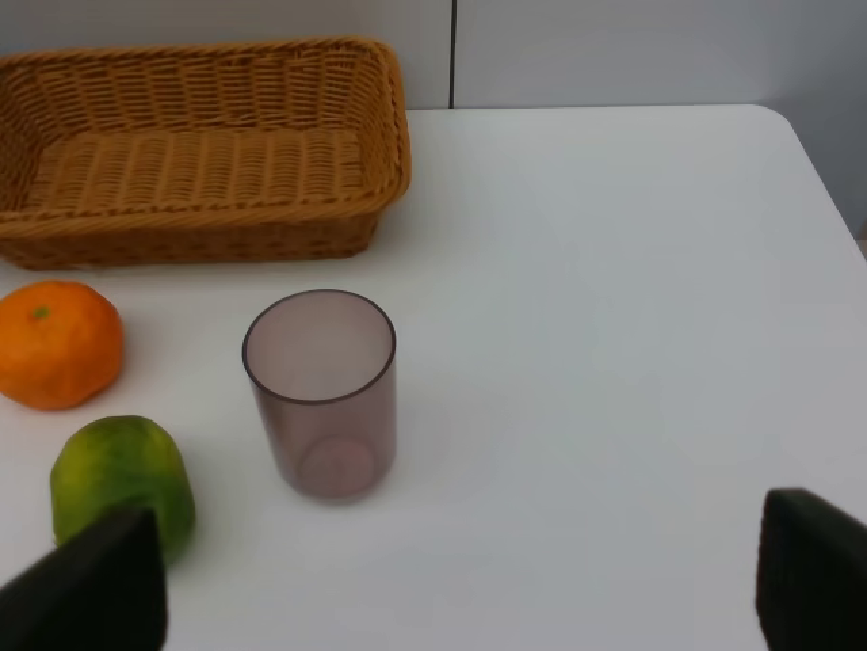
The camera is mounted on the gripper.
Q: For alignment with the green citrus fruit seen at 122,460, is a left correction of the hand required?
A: yep
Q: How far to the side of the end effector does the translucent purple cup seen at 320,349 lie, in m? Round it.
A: 0.06m left
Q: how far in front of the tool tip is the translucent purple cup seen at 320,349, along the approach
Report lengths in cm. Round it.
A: 27cm
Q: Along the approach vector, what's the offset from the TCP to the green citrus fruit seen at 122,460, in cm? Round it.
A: 22cm
